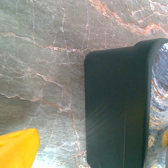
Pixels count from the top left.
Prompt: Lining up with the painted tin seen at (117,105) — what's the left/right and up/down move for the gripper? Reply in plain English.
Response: That's 0.7 centimeters right and 1.9 centimeters up.

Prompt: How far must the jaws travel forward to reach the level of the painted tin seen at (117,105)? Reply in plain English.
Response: Something like 0.8 centimeters.

